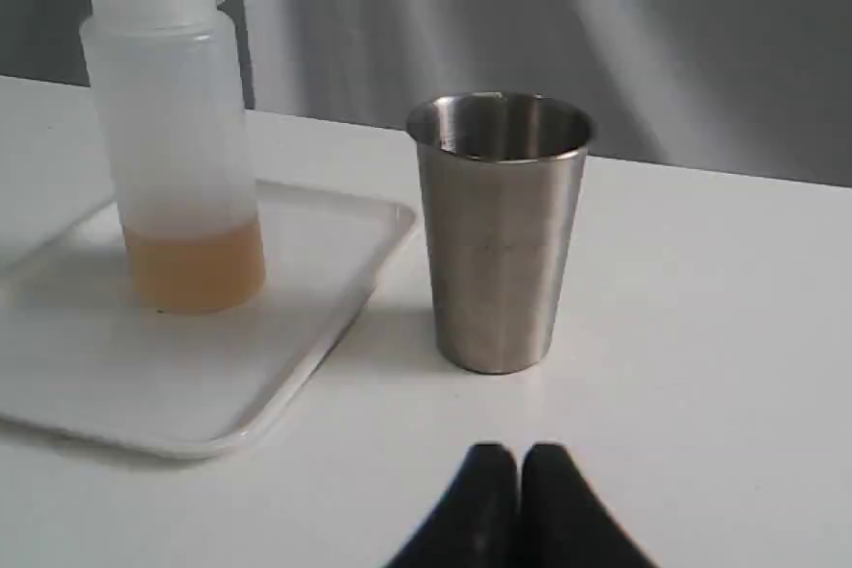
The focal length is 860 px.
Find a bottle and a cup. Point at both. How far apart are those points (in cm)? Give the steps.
Bottle: at (182, 172), depth ≈ 43.5 cm
Cup: at (498, 232), depth ≈ 41.1 cm
Difference across the image ≈ 16.2 cm
Depth difference = 43.5 − 41.1 = 2.4 cm
Straight-line distance = √(difference across the image² + depth difference²) = √(16.2² + 2.4²) = 16.4 cm
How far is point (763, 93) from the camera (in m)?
1.25
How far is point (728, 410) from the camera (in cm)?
44.8
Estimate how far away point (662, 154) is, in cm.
133.3
